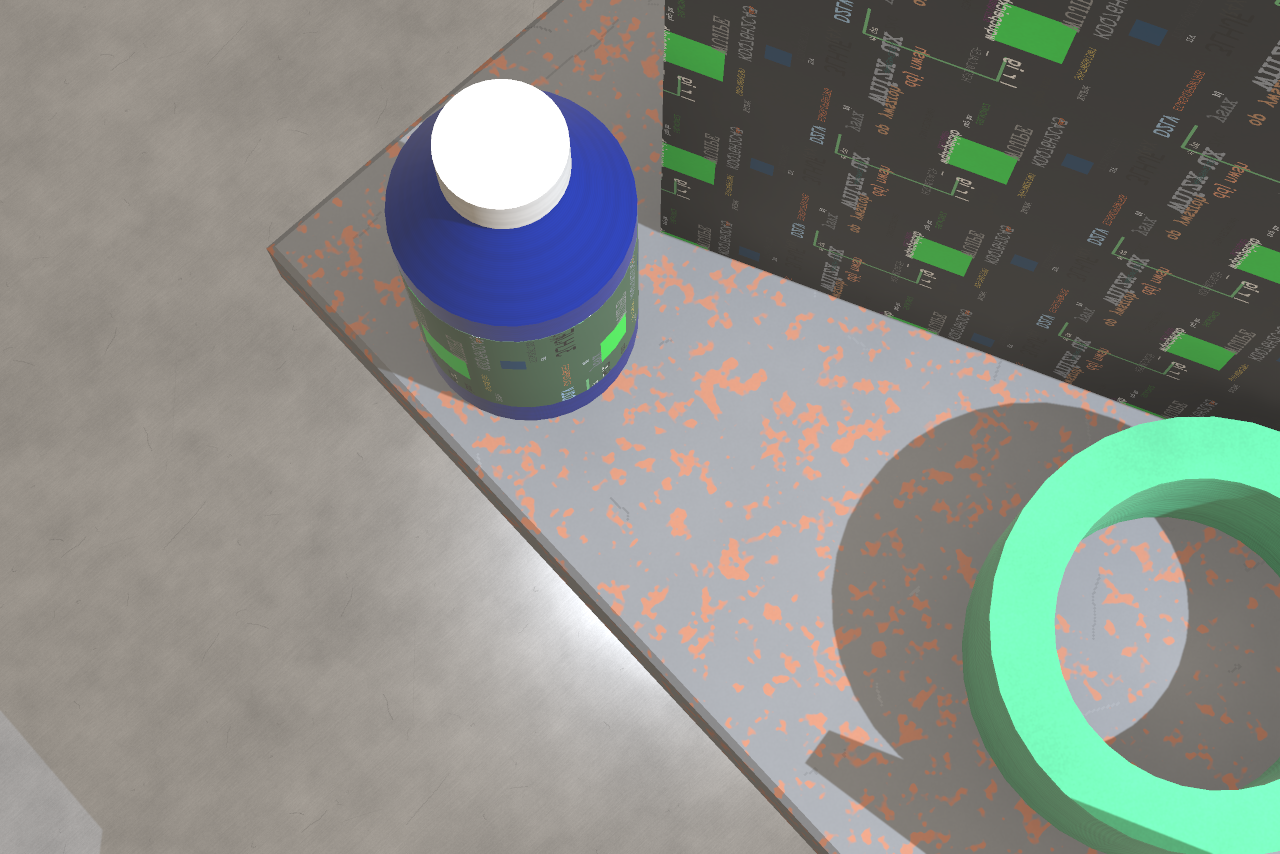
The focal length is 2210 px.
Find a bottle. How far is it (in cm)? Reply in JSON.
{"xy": [518, 248], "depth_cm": 49.2}
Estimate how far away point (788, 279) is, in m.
0.604
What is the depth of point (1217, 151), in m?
0.430
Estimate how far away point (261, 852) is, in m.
1.217
